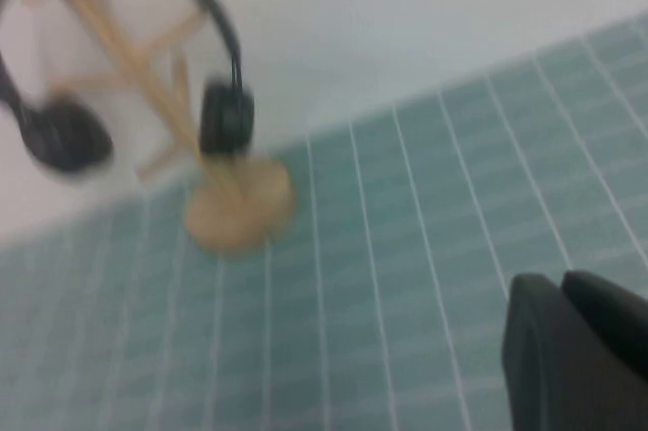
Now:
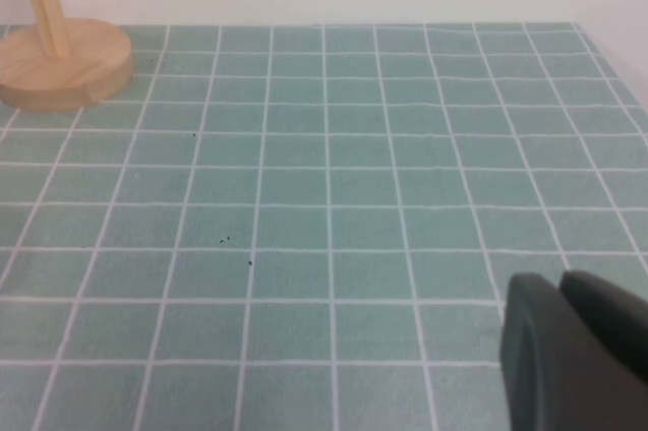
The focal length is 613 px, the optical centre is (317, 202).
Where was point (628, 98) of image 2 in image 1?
out of view
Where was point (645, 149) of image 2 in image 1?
out of view
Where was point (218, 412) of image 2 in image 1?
out of view
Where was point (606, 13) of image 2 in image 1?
out of view
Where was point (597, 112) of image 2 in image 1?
out of view
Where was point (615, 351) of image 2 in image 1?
on the gripper
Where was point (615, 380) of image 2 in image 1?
on the gripper
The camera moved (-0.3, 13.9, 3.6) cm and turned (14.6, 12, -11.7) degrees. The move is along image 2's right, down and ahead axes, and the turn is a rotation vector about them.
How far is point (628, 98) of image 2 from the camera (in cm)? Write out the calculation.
Match in image 1: out of view, so can't triangulate
Estimated depth ≈ 44.8 cm
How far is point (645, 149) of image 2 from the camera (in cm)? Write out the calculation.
Match in image 1: out of view, so can't triangulate
Estimated depth ≈ 40.1 cm
